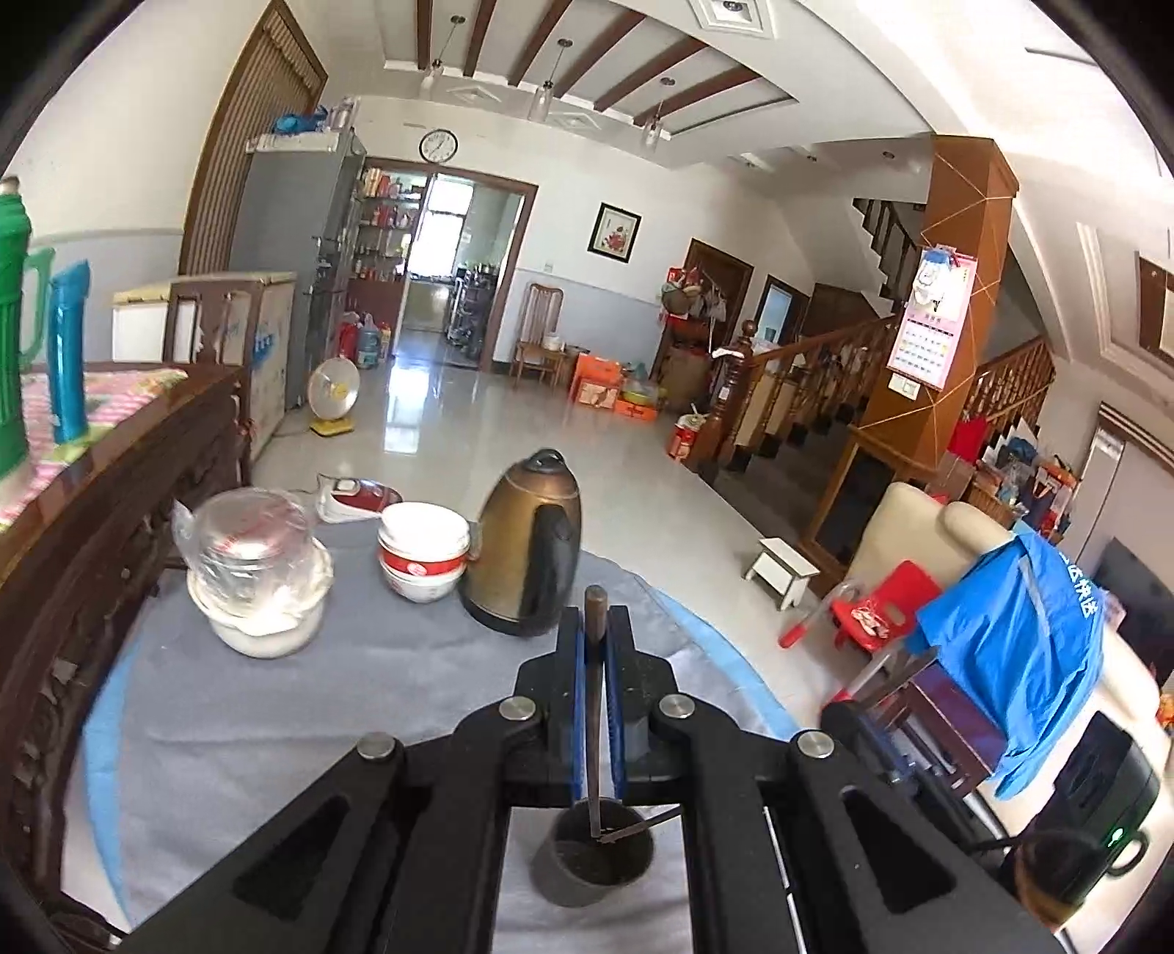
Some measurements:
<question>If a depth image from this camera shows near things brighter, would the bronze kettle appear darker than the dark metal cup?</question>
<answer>yes</answer>
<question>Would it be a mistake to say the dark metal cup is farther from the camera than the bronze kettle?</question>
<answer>yes</answer>
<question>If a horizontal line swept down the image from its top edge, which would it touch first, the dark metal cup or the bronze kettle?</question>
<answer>the bronze kettle</answer>
